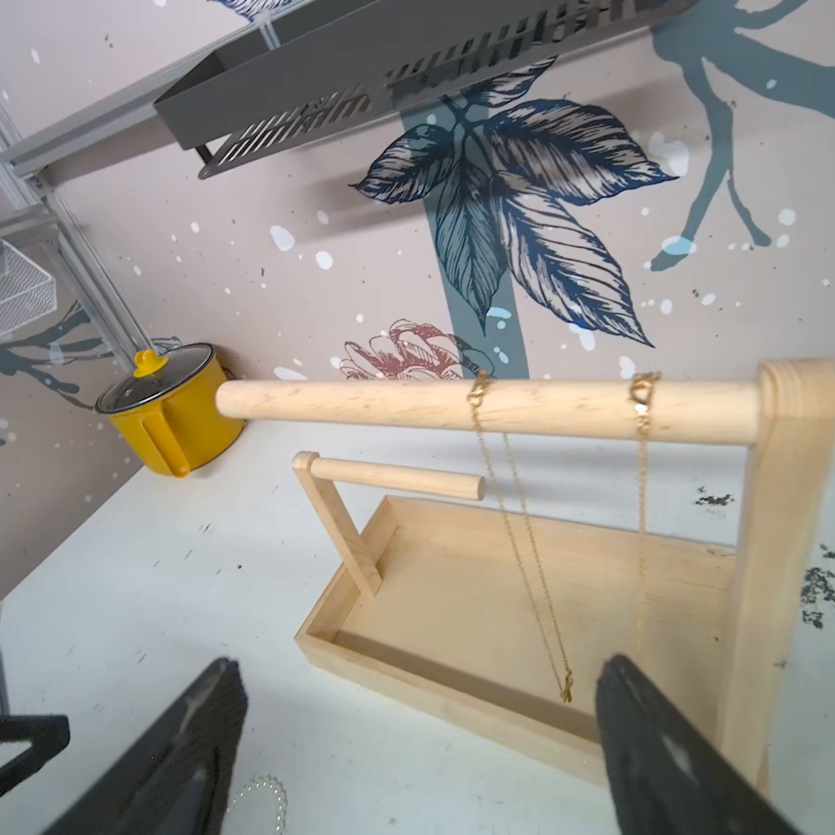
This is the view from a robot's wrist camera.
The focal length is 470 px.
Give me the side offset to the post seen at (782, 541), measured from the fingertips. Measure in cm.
10.7 centimetres to the right or so.
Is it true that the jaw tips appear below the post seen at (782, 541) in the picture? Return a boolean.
True.
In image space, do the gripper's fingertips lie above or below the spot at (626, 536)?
The gripper's fingertips appear below the spot at (626, 536) in the photo.
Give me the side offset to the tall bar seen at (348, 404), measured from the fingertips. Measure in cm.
3.2 centimetres to the left or so.
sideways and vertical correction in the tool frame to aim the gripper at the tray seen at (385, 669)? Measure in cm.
Move 2.6 centimetres to the left and 20.7 centimetres down.
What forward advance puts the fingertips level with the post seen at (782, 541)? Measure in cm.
The post seen at (782, 541) is 4.7 centimetres ahead.
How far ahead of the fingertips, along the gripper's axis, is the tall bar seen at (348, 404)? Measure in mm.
I'd say 115 millimetres.
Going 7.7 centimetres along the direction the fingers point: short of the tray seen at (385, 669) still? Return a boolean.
True
